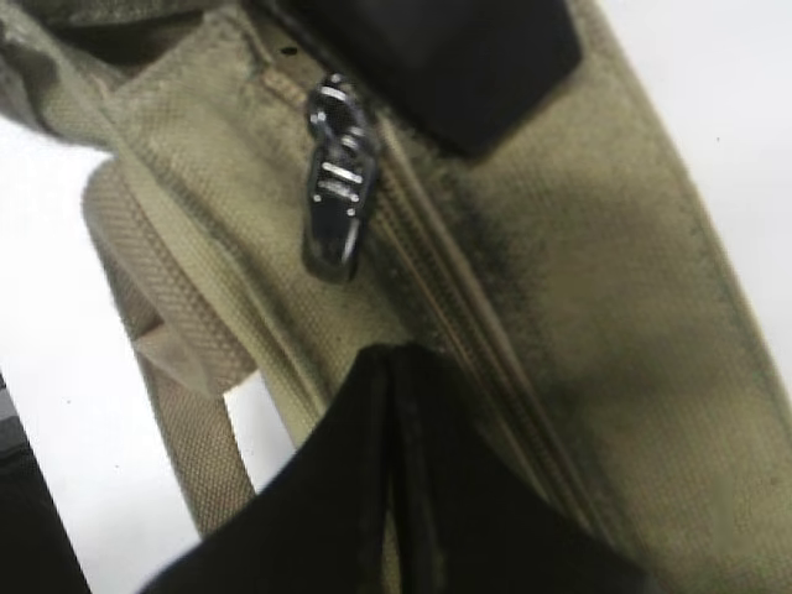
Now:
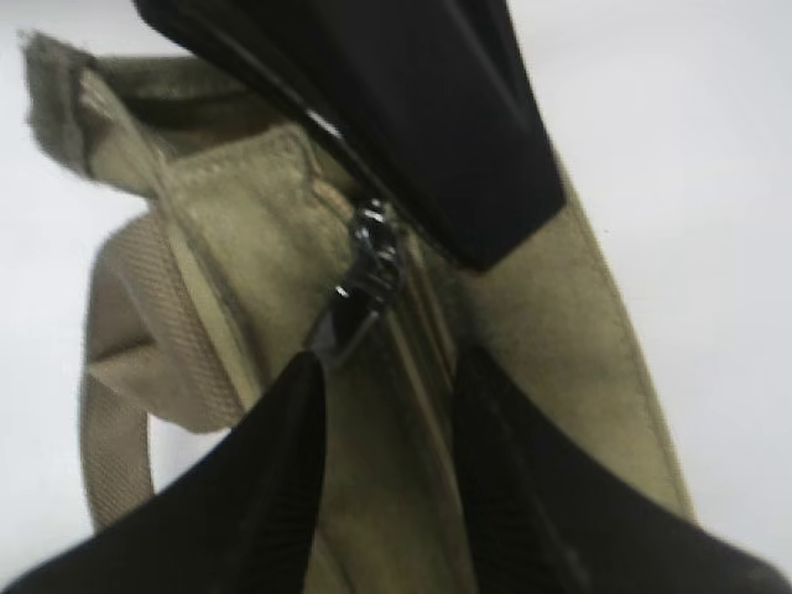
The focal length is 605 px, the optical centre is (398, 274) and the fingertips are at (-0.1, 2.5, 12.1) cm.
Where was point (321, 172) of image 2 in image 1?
[271, 61]
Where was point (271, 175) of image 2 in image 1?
[215, 73]
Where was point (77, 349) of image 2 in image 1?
[120, 327]
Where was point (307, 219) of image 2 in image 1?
[267, 122]
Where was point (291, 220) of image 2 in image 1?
[251, 127]
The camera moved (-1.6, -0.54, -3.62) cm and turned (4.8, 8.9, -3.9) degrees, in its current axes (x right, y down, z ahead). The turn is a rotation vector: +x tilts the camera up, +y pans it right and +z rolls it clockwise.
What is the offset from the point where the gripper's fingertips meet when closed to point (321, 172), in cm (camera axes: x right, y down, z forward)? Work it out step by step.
Same point in image 1: (271, 61)
Lens distortion: small
Corrected for the turn = (271, 61) rotated by (-4.8, -8.9, 3.9) degrees = (187, 97)
Disparity in x = 187 - 321 = -134 px
Pixels from centre = 187 - 398 = -211 px
Depth = (focal length × move right - pixels from centre × move ahead) / disparity = (605 × (-1.6) - (-211) × (-3.62)) / (-134) = (-968 - 763.82) / (-134) = -1731.82 / (-134) = 12.9 cm
Right of the camera = (x - centre x) × depth / focal length = (321 - 398) × 12.9 / 605 = -1.6 cm
Down from the camera = (y - centre y) × depth / focal length = (172 - 274) × 12.9 / 605 = -2.2 cm
From the fingertips = (right, down, depth) - fingertips = (-1.6, -2.2, 12.9) - (-0.1, 2.5, 12.1) = (-1.5, -4.7, 0.8) cm
If I closed now, would that point be between the fingertips? no
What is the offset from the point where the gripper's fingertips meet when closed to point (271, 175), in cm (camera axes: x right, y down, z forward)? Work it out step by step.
Same point in image 1: (215, 73)
Lens distortion: small
Corrected for the turn = (215, 73) rotated by (-4.8, -8.9, 3.9) degrees = (126, 102)
Disparity in x = 126 - 271 = -145 px
Pixels from centre = 126 - 398 = -272 px
Depth = (focal length × move right - pixels from centre × move ahead) / disparity = (605 × (-1.6) - (-272) × (-3.62)) / (-145) = (-968 - 984.64) / (-145) = -1952.64 / (-145) = 13.5 cm
Right of the camera = (x - centre x) × depth / focal length = (271 - 398) × 13.5 / 605 = -2.8 cm
Down from the camera = (y - centre y) × depth / focal length = (175 - 274) × 13.5 / 605 = -2.2 cm
From the fingertips = (right, down, depth) - fingertips = (-2.8, -2.2, 13.5) - (-0.1, 2.5, 12.1) = (-2.7, -4.7, 1.4) cm
If I closed now, would that point be between the fingertips? no
